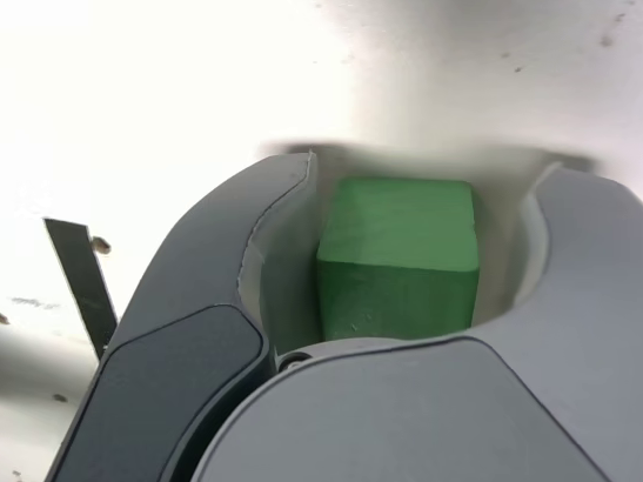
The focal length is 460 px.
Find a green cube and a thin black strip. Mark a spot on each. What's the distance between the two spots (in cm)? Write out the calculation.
Green cube: at (399, 249), depth ≈ 11.2 cm
Thin black strip: at (69, 235), depth ≈ 18.9 cm
Offset in the image plane ≈ 12.2 cm
Depth offset = 18.9 − 11.2 = 7.7 cm
Distance = √(offset in the image plane² + depth offset²) = √(12.2² + 7.7²) = 14.4 cm
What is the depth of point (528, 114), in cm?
12.2
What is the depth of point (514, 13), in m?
0.11
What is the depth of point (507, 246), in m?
0.15
